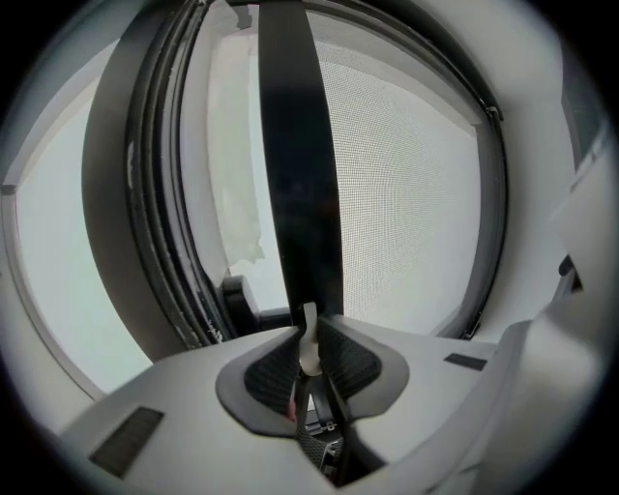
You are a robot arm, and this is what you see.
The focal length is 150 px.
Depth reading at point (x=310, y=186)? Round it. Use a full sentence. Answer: As far as I can tell, point (x=310, y=186) is 9 cm from the camera.
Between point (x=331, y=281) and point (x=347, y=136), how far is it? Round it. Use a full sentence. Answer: A string stretched from point (x=347, y=136) to point (x=331, y=281) would measure 24 cm.
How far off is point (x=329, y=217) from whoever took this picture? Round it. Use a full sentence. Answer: From the lens, point (x=329, y=217) is about 9 cm away.
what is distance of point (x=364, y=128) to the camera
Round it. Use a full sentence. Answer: The depth of point (x=364, y=128) is 21 cm.
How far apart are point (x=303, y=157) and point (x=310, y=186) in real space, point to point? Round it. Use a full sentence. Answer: The distance of point (x=303, y=157) from point (x=310, y=186) is about 2 cm.
